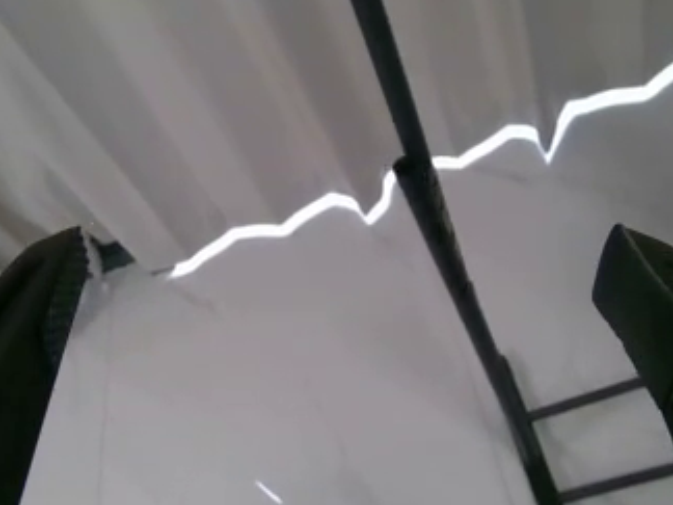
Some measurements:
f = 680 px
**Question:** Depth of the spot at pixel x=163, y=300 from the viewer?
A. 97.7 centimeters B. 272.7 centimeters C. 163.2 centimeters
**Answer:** C

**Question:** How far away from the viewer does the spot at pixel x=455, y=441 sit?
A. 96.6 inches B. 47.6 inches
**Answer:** B

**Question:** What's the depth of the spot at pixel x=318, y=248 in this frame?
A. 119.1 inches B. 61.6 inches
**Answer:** B

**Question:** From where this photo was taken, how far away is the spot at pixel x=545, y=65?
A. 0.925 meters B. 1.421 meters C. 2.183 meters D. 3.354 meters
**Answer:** B

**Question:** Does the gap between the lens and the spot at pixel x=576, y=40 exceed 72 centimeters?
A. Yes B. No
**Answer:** A

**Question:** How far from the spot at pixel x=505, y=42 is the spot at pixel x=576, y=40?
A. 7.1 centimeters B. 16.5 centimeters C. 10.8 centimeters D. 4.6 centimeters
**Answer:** B

